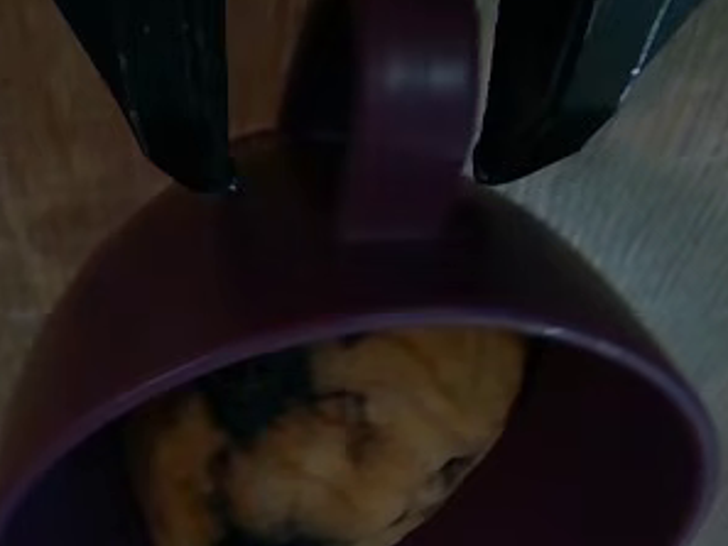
Between the point at (508,483) and the point at (18,520), the greater distance from the camera belongs to the point at (508,483).
As for the point at (42,133) and the point at (413,20), the farther away is the point at (42,133).
Between the point at (202,155) and the point at (351,405), the one lying at greater depth is the point at (351,405).
Relative to the camera, the point at (212,67) sits at a depth of 3.5 in.
